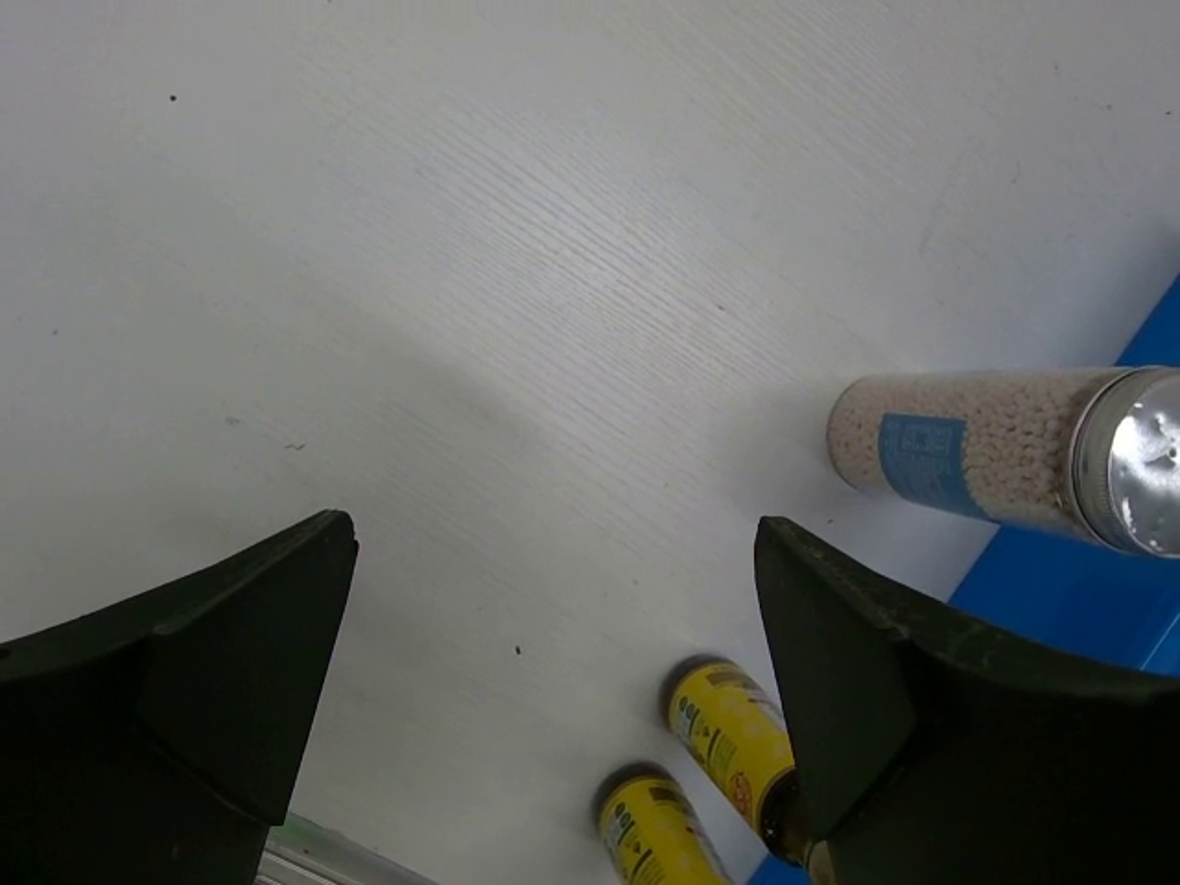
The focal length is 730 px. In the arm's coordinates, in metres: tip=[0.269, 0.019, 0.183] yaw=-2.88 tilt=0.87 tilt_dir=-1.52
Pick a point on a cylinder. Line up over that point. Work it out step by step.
Cylinder: pixel (1002, 447)
Where the gripper would land: (474, 471)
Offset right in the picture ≈ 0.167 m
Offset up in the picture ≈ 0.013 m
Picture right, in the arm's axes = (cos(yaw), sin(yaw)) = (cos(-2.88), sin(-2.88)) = (-0.966, -0.259)
Picture up, in the arm's axes = (-sin(yaw), cos(yaw)) = (0.259, -0.966)
Move = offset right × picture right + offset up × picture up = 0.167 × (-0.966, -0.259) + 0.013 × (0.259, -0.966) = (-0.158, -0.056) m
Target = tip + move = (0.269, 0.019) + (-0.158, -0.056) = (0.111, -0.037) m
Distance to move = √((-0.158)² + (-0.056)²) = 0.168 m
Lined up before the move (within 0.02 m)? 0.168 ≥ 0.02, so no
